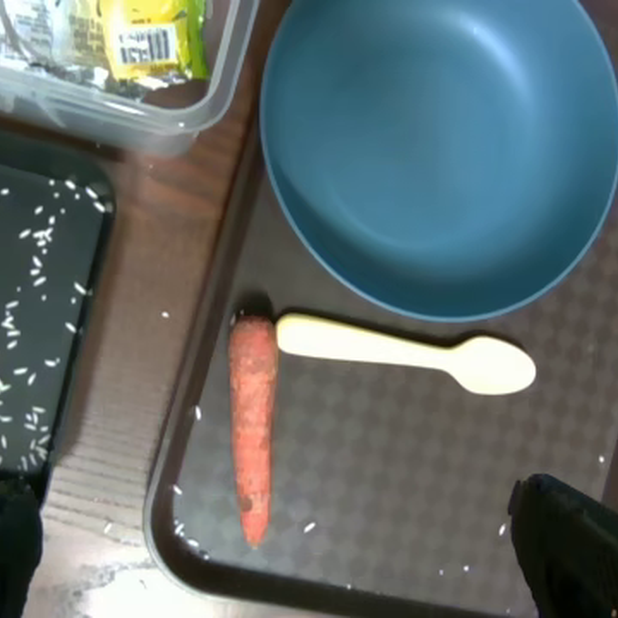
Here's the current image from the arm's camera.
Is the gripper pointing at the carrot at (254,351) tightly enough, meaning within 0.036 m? No.
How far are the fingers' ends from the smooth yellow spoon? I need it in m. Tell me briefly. Around 0.270 m to the smooth yellow spoon.
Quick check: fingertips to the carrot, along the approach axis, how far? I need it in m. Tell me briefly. 0.180 m from the fingertips.
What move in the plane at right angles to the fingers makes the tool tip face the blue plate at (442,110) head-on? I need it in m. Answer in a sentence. Jog 0.102 m to the right and 0.033 m up.
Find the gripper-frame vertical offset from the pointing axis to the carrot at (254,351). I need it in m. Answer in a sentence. For the arm to point straight at the carrot at (254,351), its up/down shift in gripper coordinates is 0.074 m down.
